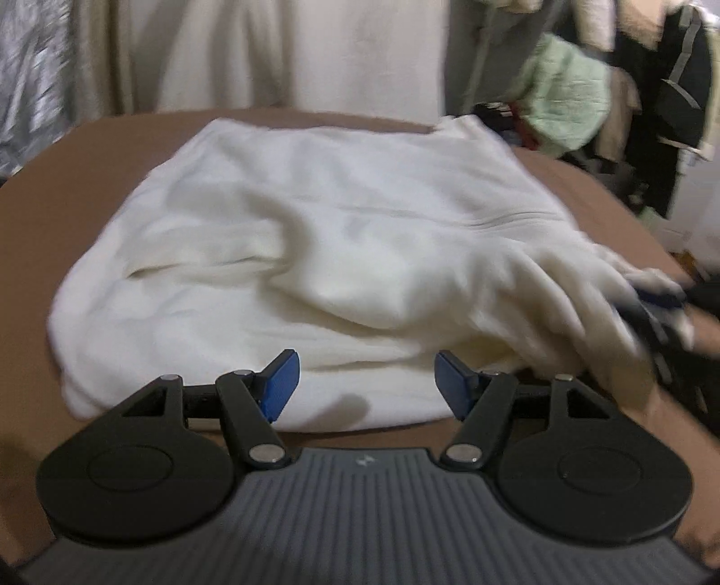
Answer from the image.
Of the two, pixel (153, 427) and pixel (128, 47), the one nearest the camera is pixel (153, 427).
Pixel (95, 296) is at a depth of 0.189 m.
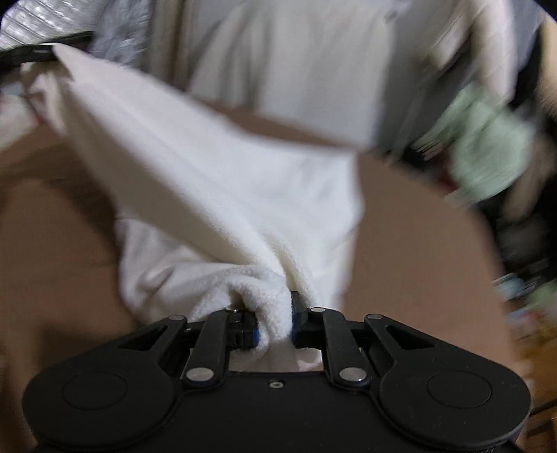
Of the two, pixel (278, 102) and pixel (144, 360), the one nearest the camera is pixel (144, 360).
Pixel (416, 139) is at a depth of 1.140 m.
